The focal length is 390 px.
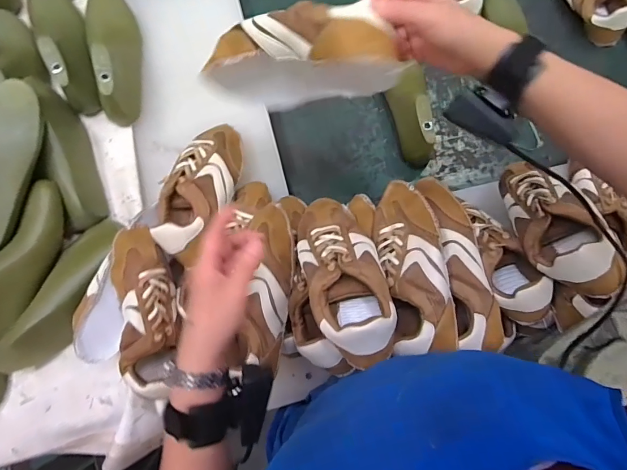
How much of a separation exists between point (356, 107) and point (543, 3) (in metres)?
0.441

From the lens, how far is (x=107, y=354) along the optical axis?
1.655 feet

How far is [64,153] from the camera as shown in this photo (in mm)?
587

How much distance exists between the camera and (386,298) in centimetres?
43.2

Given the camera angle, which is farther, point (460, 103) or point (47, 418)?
point (47, 418)

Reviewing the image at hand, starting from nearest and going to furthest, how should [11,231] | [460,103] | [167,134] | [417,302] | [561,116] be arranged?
1. [561,116]
2. [460,103]
3. [417,302]
4. [11,231]
5. [167,134]

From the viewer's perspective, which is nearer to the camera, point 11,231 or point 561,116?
point 561,116

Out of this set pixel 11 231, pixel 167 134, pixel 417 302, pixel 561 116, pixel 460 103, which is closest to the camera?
pixel 561 116

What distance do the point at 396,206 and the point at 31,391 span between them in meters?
0.585

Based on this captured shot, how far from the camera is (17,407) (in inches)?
22.15

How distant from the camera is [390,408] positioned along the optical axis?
10.81 inches

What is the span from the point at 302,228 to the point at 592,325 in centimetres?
36.6

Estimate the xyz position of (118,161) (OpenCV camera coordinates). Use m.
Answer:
(-0.317, -0.120, 0.643)

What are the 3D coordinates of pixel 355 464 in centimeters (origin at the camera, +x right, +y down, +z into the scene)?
(2.6, 14.5, 24.8)

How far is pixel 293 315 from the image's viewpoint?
0.500 metres

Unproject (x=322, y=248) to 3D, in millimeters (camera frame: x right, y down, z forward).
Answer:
(11, 16, 478)

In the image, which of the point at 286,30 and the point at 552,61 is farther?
the point at 286,30

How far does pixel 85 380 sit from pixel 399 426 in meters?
0.488

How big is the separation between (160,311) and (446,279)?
14.05 inches

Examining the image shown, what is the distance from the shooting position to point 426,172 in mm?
680

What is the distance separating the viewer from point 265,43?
393 millimetres

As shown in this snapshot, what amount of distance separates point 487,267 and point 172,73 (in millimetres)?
594

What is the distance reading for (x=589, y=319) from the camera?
461 mm
